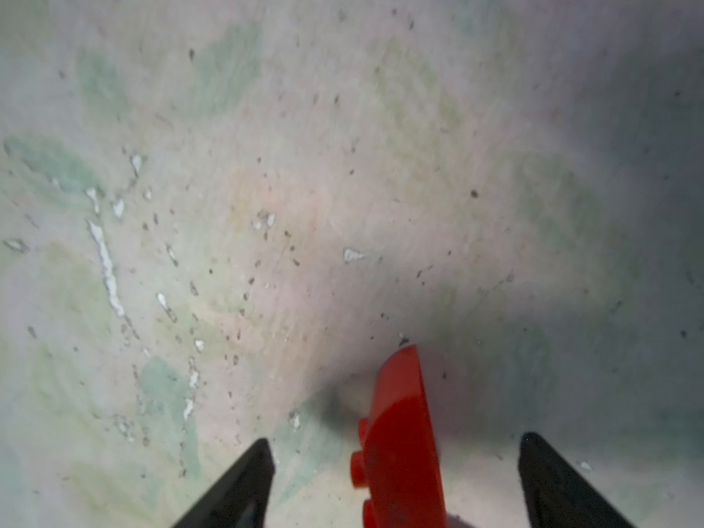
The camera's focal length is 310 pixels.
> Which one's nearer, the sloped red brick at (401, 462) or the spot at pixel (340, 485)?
the sloped red brick at (401, 462)
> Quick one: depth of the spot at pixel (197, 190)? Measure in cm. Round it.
~11 centimetres
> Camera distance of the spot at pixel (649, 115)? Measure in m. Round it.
~0.09 metres
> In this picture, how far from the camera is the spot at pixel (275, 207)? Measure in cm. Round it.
~11 centimetres
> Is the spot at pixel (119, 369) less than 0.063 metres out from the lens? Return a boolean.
false
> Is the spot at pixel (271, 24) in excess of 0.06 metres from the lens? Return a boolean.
true
